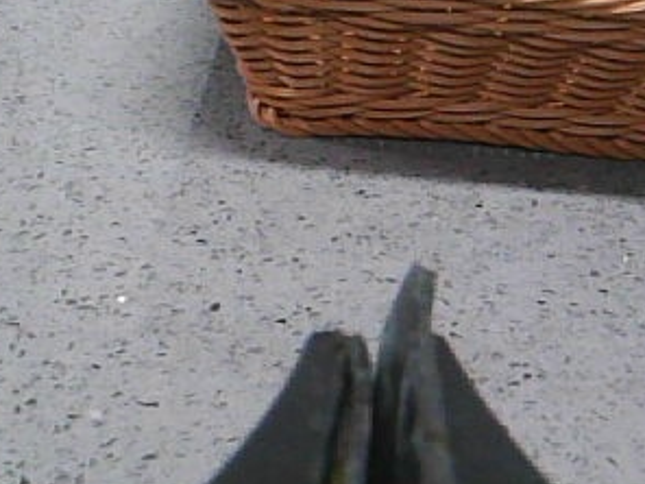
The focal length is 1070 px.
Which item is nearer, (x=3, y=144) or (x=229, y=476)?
(x=229, y=476)

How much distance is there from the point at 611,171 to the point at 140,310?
15.4cm

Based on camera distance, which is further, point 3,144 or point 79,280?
point 3,144

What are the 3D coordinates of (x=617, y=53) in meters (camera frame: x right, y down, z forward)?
(0.080, -0.051, 0.283)

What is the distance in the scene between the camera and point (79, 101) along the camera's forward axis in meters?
0.332

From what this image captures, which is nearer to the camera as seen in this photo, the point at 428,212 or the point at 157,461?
the point at 157,461

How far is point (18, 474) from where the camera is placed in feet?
0.661

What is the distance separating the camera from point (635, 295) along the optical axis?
265mm

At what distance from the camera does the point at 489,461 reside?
90 millimetres

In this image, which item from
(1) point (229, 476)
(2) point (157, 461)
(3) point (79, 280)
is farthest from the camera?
(3) point (79, 280)

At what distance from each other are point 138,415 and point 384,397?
112mm

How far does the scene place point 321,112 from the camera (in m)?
0.314

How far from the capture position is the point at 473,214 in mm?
292

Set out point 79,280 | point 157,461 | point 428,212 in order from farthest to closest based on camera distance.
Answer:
1. point 428,212
2. point 79,280
3. point 157,461

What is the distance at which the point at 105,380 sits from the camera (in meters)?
0.225

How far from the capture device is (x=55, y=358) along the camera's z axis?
230 millimetres

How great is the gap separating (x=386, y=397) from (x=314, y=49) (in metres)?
0.192

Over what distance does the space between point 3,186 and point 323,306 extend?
0.313 feet

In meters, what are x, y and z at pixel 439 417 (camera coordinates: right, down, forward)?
(0.010, 0.016, 0.097)

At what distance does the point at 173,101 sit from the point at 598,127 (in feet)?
0.432

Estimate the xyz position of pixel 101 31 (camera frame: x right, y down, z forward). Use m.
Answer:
(-0.078, -0.075, 0.380)

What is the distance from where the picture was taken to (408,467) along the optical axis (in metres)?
0.094
